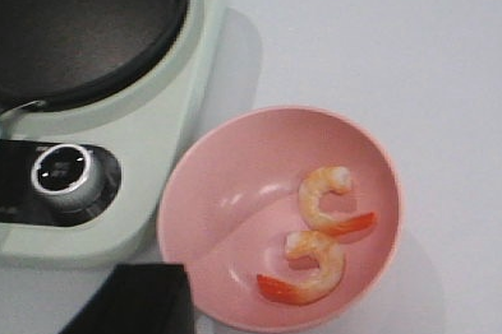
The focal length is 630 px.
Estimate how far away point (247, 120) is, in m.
0.373
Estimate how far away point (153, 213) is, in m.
0.353
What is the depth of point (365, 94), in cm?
45.3
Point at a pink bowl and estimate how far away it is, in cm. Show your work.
Location: (228, 212)
Edges: (220, 126), (344, 308)
Size in pixels = sqrt((344 - 220)^2 + (308 - 126)^2) = 220 px
True size: about 12.7 cm
Depth = focal length * true size / size in pixels = 630 * 12.7 / 220 = 36.4 cm
